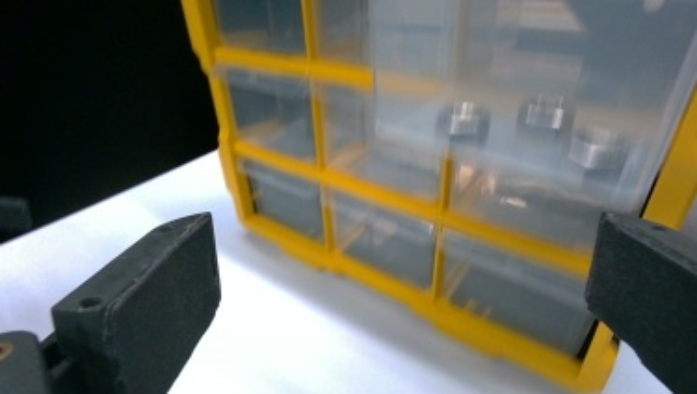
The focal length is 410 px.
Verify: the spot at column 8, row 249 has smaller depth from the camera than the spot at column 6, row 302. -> No.
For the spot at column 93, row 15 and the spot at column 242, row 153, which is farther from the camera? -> spot at column 93, row 15
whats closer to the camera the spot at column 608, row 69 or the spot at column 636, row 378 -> spot at column 608, row 69
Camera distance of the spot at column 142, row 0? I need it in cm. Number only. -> 129.8
